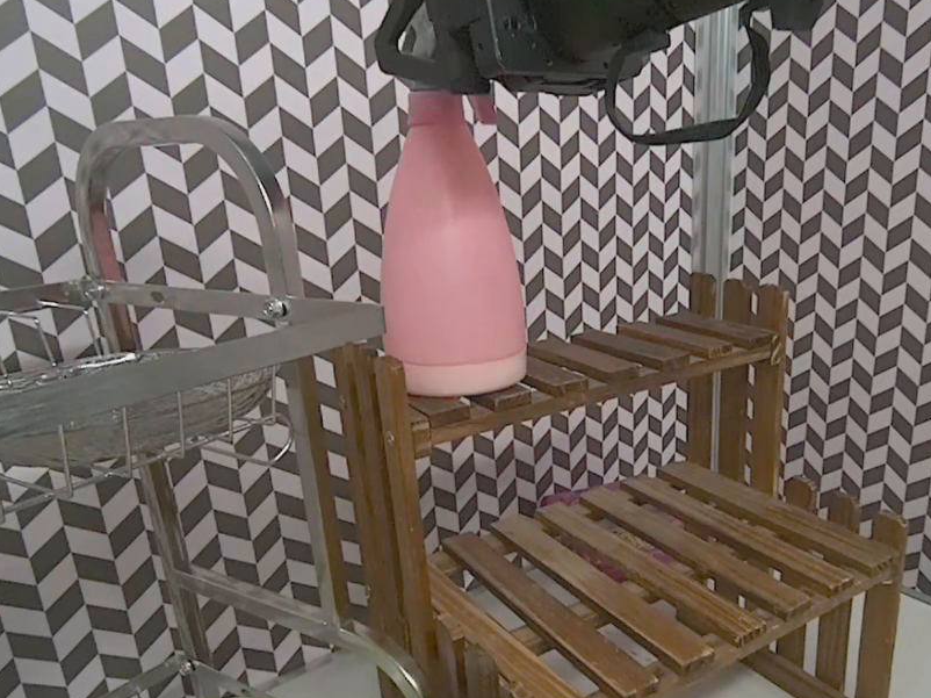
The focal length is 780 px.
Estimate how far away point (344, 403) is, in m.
0.395
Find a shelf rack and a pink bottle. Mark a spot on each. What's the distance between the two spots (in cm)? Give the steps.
Shelf rack: pixel (643, 582), depth ≈ 46.2 cm
Pink bottle: pixel (450, 267), depth ≈ 39.2 cm
Gap in the image plane ≈ 19.5 cm
Depth gap = 46.2 - 39.2 = 7.0 cm
Straight-line distance = √(gap in the image plane² + depth gap²) = √(19.5² + 7.0²) = 20.7 cm
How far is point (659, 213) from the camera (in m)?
0.899
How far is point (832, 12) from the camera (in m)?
0.749
